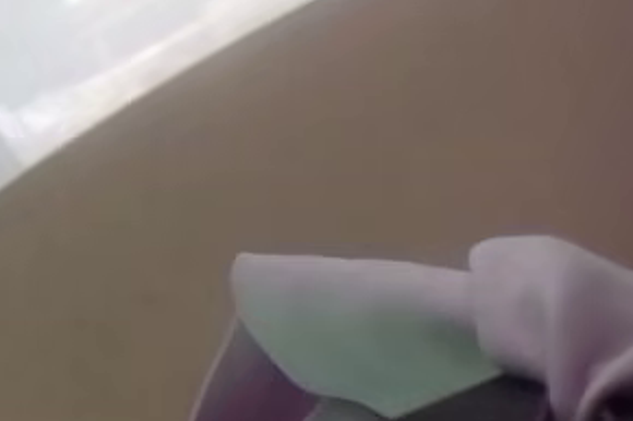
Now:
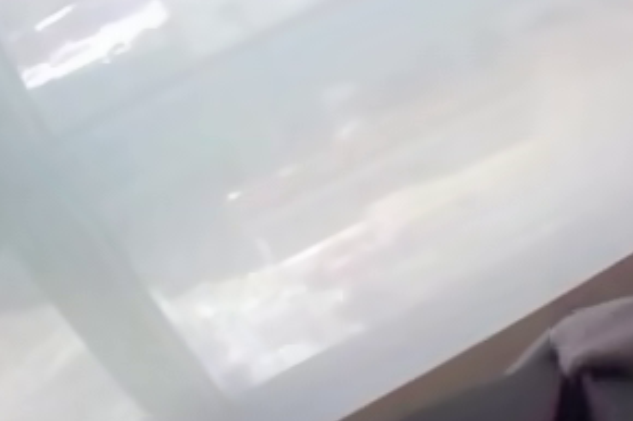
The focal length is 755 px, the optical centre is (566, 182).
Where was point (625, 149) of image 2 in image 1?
out of view
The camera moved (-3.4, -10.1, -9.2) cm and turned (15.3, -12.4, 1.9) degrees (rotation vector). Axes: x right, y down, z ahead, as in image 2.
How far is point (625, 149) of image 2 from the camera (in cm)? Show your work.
Match in image 1: out of view, so can't triangulate
Estimated depth ≈ 93.9 cm
